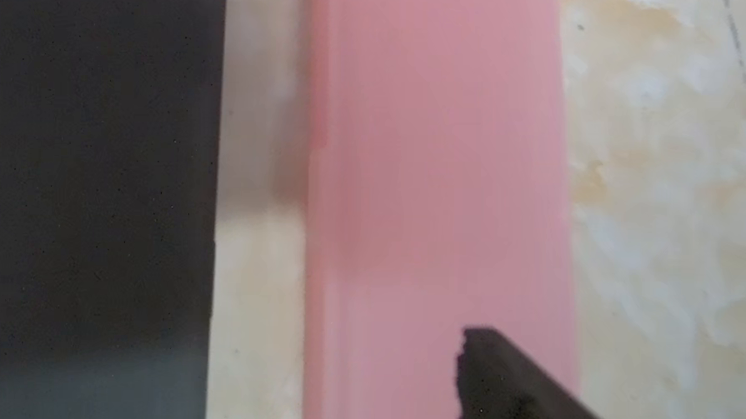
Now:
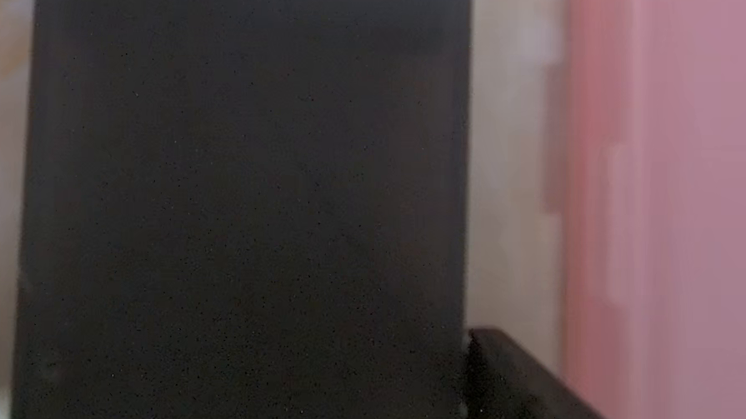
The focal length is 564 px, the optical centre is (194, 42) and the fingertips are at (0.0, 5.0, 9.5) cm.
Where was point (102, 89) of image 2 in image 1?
out of view
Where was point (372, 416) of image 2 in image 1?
[154, 318]
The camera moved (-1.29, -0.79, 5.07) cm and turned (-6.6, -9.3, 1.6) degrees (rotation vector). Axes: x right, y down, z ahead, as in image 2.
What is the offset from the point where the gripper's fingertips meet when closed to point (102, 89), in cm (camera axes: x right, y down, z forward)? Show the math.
In image 1: out of view, so can't triangulate
Depth by eye ≈ 8.4 cm
Right of the camera = (x − centre x) × depth / focal length = (102 − 194) × 8.4 / 564 = -1.4 cm
Down from the camera = (y − centre y) × depth / focal length = (89 − 42) × 8.4 / 564 = 0.7 cm
From the fingertips = (right, down, depth) − fingertips = (-1.4, 0.7, 8.4) − (0.0, 5.0, 9.5) = (-1.4, -4.3, -1.1) cm
Between the fingers? no
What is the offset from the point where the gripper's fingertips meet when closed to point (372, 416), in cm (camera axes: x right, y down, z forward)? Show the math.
In image 1: (154, 318)
Lens distortion: small
With the camera's turn undone = (154, 318) rotated by (6.6, 9.3, -1.6) degrees = (252, 242)
Shift in y = 242 − 416 = -174 px
Pixels from centre = 242 − 42 = 200 px
Depth = (focal length × move down − pixels from centre × move ahead) / shift = (564 × (-0.79) − 200 × 5.07) / (-174) = (-445.56 − 1014) / (-174) = -1459.56 / (-174) = 8.4 cm
Right of the camera ≈ 2.6 cm
Down from the camera ≈ 5.2 cm
From the fingertips = (right, down, depth) − fingertips = (2.6, 5.2, 8.4) − (0.0, 5.0, 9.5) = (2.6, 0.2, -1.1) cm
Between the fingers? maybe
